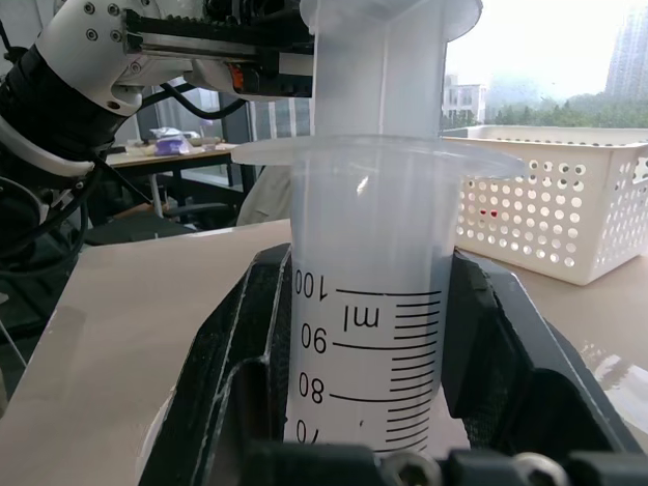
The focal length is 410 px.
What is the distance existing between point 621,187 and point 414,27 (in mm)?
355

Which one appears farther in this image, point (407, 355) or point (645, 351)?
point (645, 351)

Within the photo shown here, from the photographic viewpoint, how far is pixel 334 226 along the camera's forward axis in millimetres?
78

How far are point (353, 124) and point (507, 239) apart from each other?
399 mm

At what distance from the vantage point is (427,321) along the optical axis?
80mm

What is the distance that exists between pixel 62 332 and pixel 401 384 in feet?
1.26

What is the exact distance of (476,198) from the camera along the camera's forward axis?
44.9cm

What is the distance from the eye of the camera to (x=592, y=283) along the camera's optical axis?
0.37 meters

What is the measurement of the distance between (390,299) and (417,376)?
0.057ft

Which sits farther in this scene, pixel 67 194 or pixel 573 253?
pixel 573 253

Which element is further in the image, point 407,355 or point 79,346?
point 79,346

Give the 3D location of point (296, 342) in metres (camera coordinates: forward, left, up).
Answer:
(0.083, 0.006, -0.020)

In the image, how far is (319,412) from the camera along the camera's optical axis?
0.08 metres

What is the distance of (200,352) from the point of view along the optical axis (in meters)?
0.06

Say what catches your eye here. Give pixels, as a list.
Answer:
- clear syringe [372,305]

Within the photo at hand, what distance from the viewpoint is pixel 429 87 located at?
0.269 feet

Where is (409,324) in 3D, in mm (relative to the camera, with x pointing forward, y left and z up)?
(78, -16, -16)

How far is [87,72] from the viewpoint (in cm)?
21.1
